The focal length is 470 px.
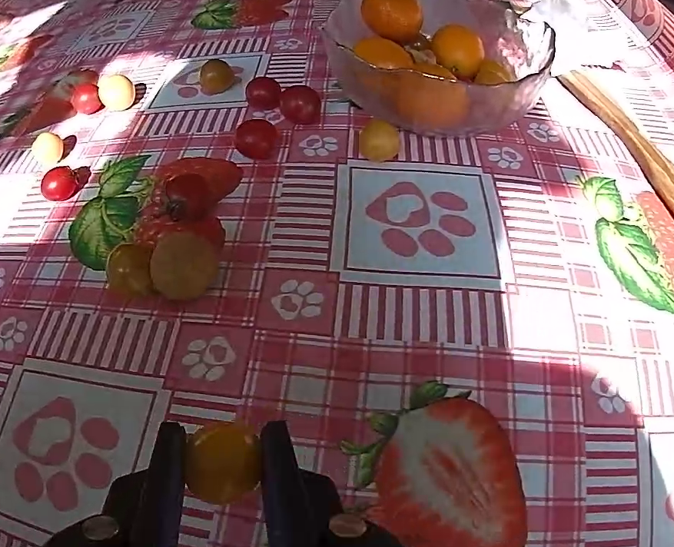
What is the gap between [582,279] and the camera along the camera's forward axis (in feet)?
0.606

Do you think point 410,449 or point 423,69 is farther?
point 423,69

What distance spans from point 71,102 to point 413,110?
0.788ft

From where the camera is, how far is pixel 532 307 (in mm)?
177

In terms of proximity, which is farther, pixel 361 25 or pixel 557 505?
pixel 361 25

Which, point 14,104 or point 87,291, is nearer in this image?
point 87,291

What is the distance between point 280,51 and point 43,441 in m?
0.279

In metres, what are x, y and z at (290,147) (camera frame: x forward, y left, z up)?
(0.236, 0.022, 0.065)

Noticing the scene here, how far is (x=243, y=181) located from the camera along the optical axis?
0.728 feet

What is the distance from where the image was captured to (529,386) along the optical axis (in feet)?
0.518

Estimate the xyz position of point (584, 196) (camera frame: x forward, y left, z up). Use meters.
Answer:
(0.213, -0.127, 0.040)

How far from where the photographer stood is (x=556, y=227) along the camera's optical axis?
20.1 centimetres

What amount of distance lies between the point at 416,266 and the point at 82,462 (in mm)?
148

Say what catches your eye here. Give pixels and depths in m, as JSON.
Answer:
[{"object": "orange tomato", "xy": [223, 461], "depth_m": 0.108}]

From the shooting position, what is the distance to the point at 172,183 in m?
0.198

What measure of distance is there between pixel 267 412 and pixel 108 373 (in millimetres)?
65

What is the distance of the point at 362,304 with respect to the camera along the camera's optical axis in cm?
18.0

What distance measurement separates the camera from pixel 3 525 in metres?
0.121
